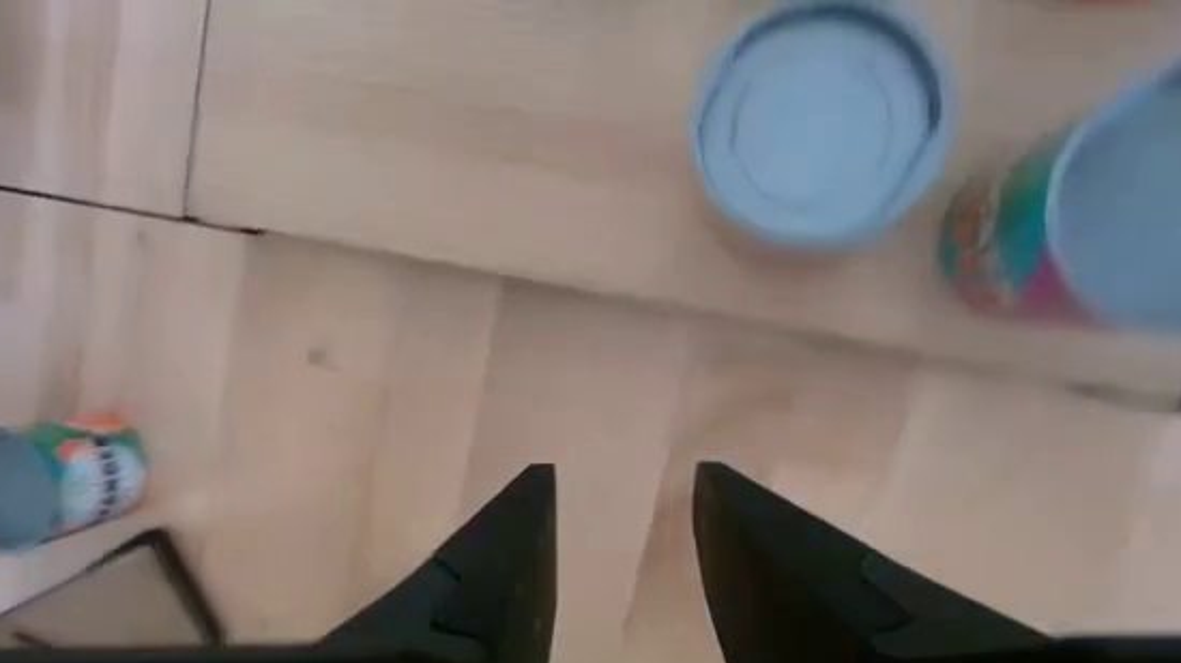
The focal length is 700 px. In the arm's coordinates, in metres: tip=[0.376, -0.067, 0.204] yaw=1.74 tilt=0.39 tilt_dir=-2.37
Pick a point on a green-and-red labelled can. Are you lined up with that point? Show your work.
Green-and-red labelled can: at (48, 475)
Where the gripper would land: (697, 414)
Error right in the picture ≈ -0.300 m
Error up in the picture ≈ -0.032 m
Picture right, in the arm's axes = (cos(yaw), sin(yaw)) = (cos(1.74), sin(1.74)) = (-0.168, 0.986)
Picture up, in the arm's axes = (-sin(yaw), cos(yaw)) = (-0.986, -0.168)
Move = error right · picture right + error up · picture up = -0.300 · (-0.168, 0.986) + (-0.032) · (-0.986, -0.168) = (0.082, -0.290) m
Goal = tip + move = (0.376, -0.067) + (0.082, -0.290) = (0.458, -0.357) m
Length of the move = √(0.082² + (-0.290)²) = 0.301 m
Lined up (within 0.02 m)? 0.301 ≥ 0.02, so no
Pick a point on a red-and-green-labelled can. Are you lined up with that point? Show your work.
Red-and-green-labelled can: at (999, 258)
Where the gripper would land: (697, 414)
Error right in the picture ≈ 0.091 m
Error up in the picture ≈ 0.054 m
Picture right, in the arm's axes = (cos(yaw), sin(yaw)) = (cos(1.74), sin(1.74)) = (-0.168, 0.986)
Picture up, in the arm's axes = (-sin(yaw), cos(yaw)) = (-0.986, -0.168)
Move = error right · picture right + error up · picture up = 0.091 · (-0.168, 0.986) + 0.054 · (-0.986, -0.168) = (-0.069, 0.081) m
Goal = tip + move = (0.376, -0.067) + (-0.069, 0.081) = (0.307, 0.014) m
Length of the move = √((-0.069)² + 0.081²) = 0.106 m
Lined up (within 0.02 m)? 0.106 ≥ 0.02, so no
